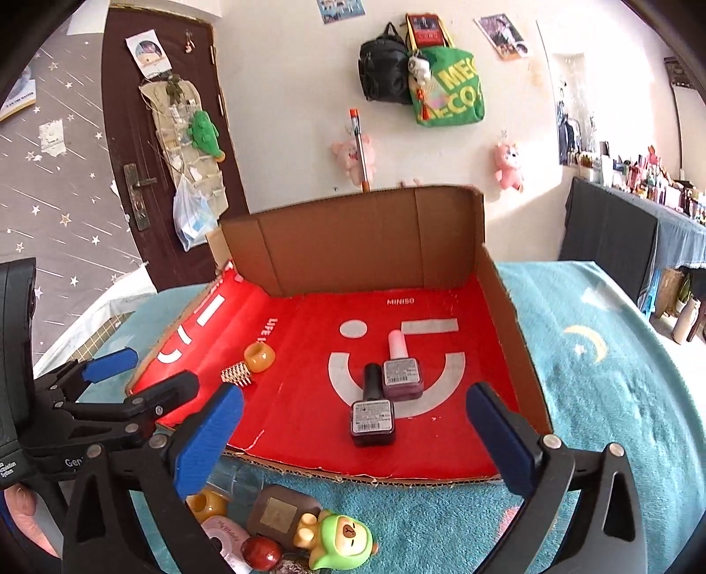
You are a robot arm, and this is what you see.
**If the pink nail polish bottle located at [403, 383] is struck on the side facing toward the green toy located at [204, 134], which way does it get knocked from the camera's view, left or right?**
right

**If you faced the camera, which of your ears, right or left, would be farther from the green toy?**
left

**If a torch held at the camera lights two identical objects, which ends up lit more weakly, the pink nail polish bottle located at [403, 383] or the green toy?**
the green toy

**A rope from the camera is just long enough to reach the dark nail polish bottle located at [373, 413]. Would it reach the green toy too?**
no

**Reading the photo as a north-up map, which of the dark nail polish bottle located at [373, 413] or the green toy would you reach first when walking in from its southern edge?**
the dark nail polish bottle

